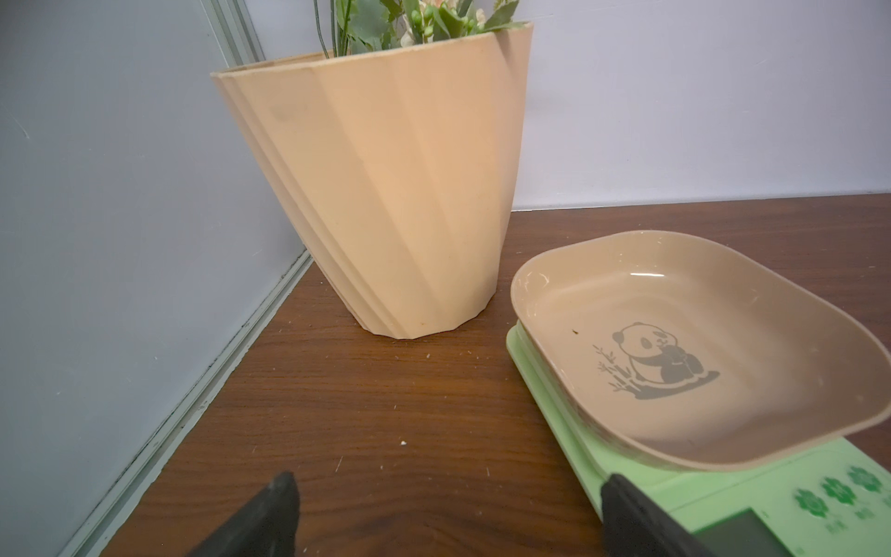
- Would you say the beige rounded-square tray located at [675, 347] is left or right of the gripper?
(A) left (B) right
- B
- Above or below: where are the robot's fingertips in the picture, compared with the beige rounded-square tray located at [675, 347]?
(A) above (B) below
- B
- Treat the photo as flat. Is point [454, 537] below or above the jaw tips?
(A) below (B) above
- A
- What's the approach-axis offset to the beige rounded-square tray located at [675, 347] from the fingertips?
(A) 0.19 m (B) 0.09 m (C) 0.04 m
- B
